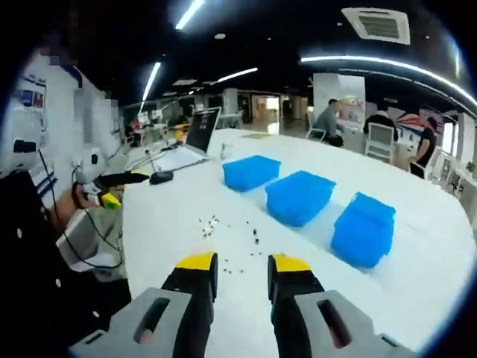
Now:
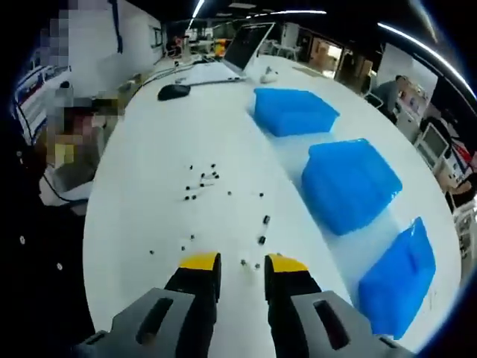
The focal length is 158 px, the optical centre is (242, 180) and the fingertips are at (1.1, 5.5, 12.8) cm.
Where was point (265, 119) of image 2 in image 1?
[234, 183]
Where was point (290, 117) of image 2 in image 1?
[249, 176]
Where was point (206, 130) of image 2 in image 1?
[198, 199]
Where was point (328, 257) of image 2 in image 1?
[301, 239]
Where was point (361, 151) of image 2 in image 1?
[300, 178]
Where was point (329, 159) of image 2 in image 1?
[279, 190]
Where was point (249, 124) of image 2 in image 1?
[225, 189]
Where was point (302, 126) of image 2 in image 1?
[259, 180]
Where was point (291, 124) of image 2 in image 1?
[251, 180]
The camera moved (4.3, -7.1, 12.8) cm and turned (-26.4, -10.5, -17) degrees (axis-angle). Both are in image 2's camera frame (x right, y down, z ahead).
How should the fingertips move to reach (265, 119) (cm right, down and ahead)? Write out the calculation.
Match in image 1: (234, 183)
Lens distortion: too large to triangulate
Estimated depth ≈ 29.2 cm
Right of the camera ≈ 4.7 cm
Down from the camera ≈ -12.0 cm
From the fingertips = (right, down, depth) − fingertips = (4.7, -12.0, 29.2) − (1.1, 5.5, 12.8) = (3.6, -17.5, 16.4) cm
Between the fingers? no
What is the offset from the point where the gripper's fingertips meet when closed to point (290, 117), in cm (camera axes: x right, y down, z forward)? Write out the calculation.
Match in image 1: (249, 176)
Lens distortion: too large to triangulate
Estimated depth ≈ 25.1 cm
Right of the camera ≈ 8.4 cm
Down from the camera ≈ -11.0 cm
From the fingertips = (right, down, depth) − fingertips = (8.4, -11.0, 25.1) − (1.1, 5.5, 12.8) = (7.3, -16.5, 12.3) cm
Between the fingers? no
